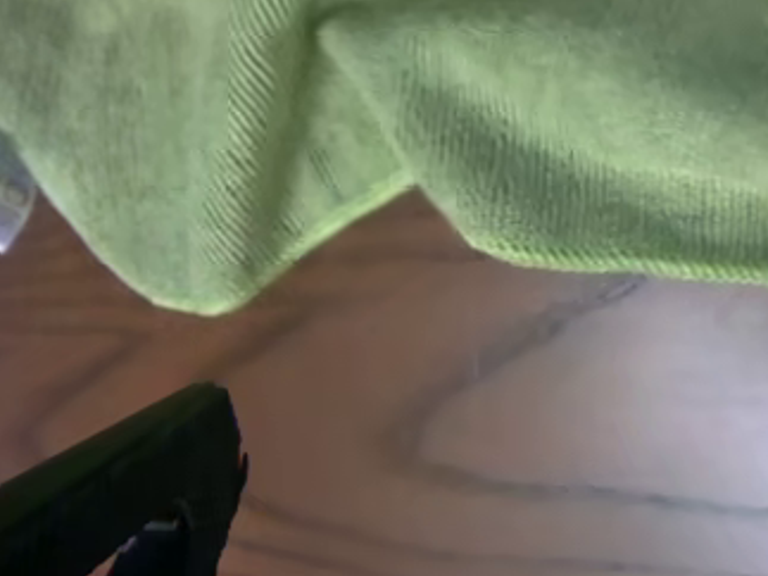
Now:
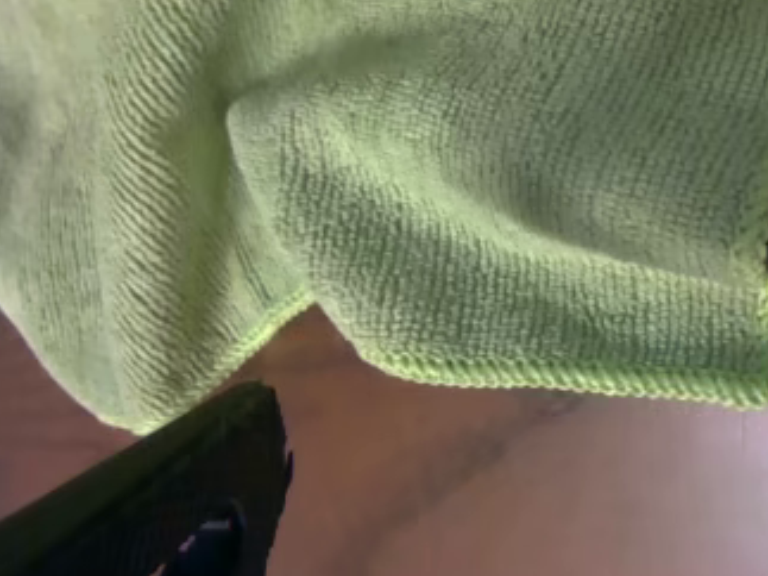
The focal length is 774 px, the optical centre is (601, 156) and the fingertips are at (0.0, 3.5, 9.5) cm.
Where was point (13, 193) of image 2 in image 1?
[62, 89]
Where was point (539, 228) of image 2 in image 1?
[646, 145]
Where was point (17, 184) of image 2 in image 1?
[66, 80]
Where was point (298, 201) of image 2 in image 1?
[417, 112]
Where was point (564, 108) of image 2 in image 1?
[677, 51]
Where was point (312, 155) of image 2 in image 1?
[431, 74]
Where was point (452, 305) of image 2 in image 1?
[552, 205]
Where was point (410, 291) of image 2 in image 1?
[518, 192]
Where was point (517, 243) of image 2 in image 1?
[610, 157]
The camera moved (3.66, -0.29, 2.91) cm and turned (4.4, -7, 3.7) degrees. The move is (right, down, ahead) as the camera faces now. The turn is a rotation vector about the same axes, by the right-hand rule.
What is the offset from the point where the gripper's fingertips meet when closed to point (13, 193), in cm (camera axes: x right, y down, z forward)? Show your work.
In image 1: (62, 89)
Lens distortion: small
Corrected for the turn = (62, 89) rotated by (-4.4, 7, -3.7) degrees = (192, 181)
Disparity in x = 192 − 13 = 179 px
Pixels from centre = 192 − 601 = -409 px
Depth = (focal length × move right − pixels from centre × move ahead) / disparity = (774 × 3.66 − (-409) × 2.91) / 179 = (2832.84 − (-1190.19)) / 179 = 4023.03 / 179 = 22.5 cm
Right of the camera ≈ -17.3 cm
Down from the camera ≈ 1.1 cm
Offset = (right, down, depth) − fingertips = (-17.3, 1.1, 22.5) − (0.0, 3.5, 9.5) = (-17.3, -2.4, 13.0) cm
Between the fingers? no
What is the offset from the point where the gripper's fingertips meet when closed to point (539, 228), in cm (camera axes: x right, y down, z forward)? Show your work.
In image 1: (646, 145)
Lens distortion: small
Corrected for the turn = (646, 145) rotated by (-4.4, 7, -3.7) degrees = (743, 199)
Disparity in x = 743 − 539 = 204 px
Pixels from centre = 743 − 601 = 142 px
Depth = (focal length × move right − pixels from centre × move ahead) / disparity = (774 × 3.66 − 142 × 2.91) / 204 = (2832.84 − 413.22) / 204 = 2419.62 / 204 = 11.9 cm
Right of the camera = (x − centre x) × depth / focal length = (539 − 601) × 11.9 / 774 = -1.0 cm
Down from the camera = (y − centre y) × depth / focal length = (228 − 156) × 11.9 / 774 = 1.1 cm
Offset = (right, down, depth) − fingertips = (-1.0, 1.1, 11.9) − (0.0, 3.5, 9.5) = (-1.0, -2.4, 2.4) cm
Between the fingers? no
